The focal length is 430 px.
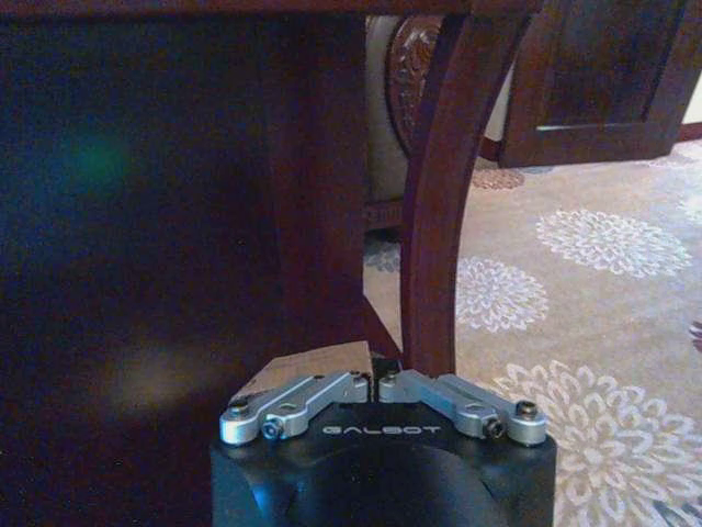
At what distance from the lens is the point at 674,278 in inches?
46.73

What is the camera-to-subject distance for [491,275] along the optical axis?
47.73 inches

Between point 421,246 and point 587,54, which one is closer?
point 421,246

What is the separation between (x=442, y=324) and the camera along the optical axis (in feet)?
1.874

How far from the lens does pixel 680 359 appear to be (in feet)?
3.039

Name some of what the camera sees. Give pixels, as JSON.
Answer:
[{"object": "scrap", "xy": [313, 363]}]

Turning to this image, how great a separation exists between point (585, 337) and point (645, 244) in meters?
0.581

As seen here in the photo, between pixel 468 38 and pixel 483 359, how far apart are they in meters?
0.725

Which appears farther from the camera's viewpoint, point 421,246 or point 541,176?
point 541,176

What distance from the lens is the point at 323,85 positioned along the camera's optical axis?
697 millimetres

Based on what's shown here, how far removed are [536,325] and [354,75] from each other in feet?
2.332

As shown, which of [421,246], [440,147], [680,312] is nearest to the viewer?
[440,147]

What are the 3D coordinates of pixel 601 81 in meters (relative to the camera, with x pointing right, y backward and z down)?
(1.084, -1.816, -0.787)

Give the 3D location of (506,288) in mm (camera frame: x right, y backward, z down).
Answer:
(430, -1160, 59)

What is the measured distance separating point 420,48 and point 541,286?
0.696m

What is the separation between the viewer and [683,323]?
1028 mm

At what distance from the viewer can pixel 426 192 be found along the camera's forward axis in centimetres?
47.1

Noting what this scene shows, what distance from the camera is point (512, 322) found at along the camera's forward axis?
1.039 metres
